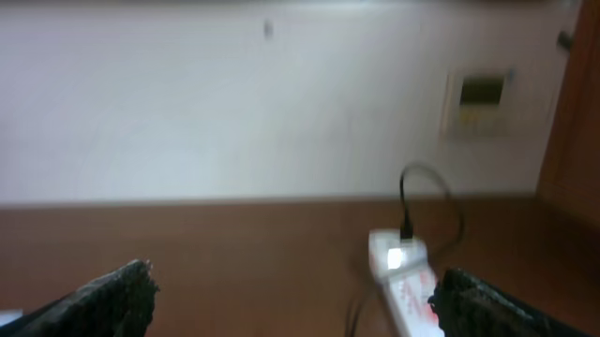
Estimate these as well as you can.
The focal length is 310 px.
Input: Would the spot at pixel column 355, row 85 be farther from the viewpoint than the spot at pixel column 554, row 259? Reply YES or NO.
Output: YES.
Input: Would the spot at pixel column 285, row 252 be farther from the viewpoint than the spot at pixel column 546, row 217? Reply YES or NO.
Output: NO.
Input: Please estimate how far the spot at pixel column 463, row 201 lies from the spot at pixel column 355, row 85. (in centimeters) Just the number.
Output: 32.9
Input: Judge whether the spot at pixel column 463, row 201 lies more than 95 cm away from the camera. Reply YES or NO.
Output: NO.
